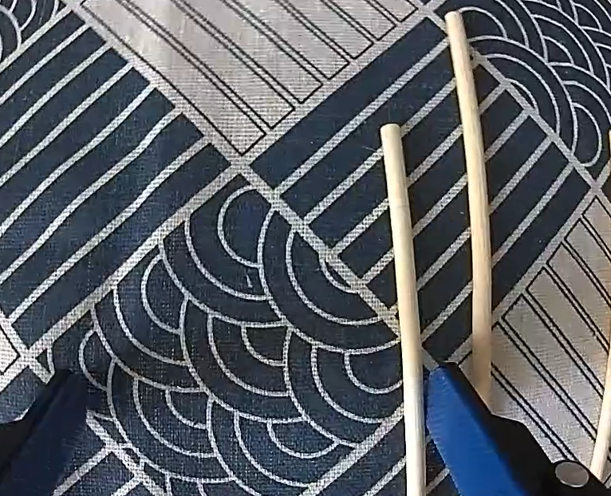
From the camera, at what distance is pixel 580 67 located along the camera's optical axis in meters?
0.136

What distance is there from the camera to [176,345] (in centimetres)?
11.5

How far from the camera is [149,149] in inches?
4.70

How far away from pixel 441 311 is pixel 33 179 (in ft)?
0.370

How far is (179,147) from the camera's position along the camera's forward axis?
120 mm

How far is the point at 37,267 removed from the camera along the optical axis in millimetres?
113

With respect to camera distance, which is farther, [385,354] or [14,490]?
[385,354]

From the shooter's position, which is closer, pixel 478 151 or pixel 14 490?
pixel 14 490

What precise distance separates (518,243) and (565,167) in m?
0.030

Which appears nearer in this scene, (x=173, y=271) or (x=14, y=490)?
(x=14, y=490)

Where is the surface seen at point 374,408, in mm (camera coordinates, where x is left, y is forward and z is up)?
(-18, 118, -40)

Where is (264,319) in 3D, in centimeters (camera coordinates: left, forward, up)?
(1.0, 11.8, -1.7)

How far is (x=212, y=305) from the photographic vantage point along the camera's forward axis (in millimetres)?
117

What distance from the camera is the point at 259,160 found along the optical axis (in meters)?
0.122

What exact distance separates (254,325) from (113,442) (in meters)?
0.047

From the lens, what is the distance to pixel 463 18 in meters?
0.133

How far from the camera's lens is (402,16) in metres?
0.131

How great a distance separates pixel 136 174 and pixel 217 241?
0.027m

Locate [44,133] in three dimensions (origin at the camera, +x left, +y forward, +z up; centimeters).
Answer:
(7.0, 11.7, 3.1)

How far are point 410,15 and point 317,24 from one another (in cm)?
2.8

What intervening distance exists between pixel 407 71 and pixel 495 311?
0.069 meters
